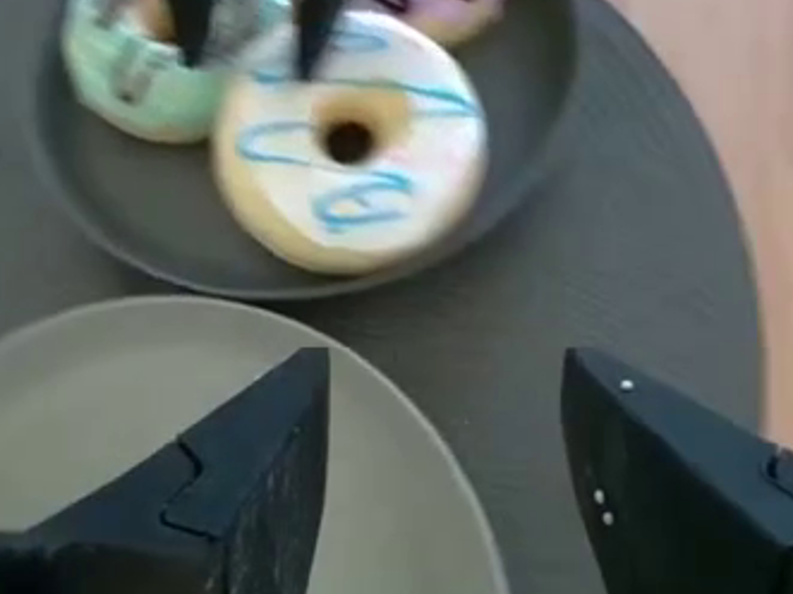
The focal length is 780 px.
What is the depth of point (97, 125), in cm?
29.0
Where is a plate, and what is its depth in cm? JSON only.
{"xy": [65, 401], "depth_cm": 24.4}
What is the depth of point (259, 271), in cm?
25.9
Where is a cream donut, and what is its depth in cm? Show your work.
Location: (346, 149)
Edges: (214, 142), (485, 142)
Apparent span = 485 - 214 = 271 px
Physical span ≈ 8.7 cm
Depth = focal length * physical span / apparent span = 780 * 8.7 / 271 = 25.0 cm
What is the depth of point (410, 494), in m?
0.222
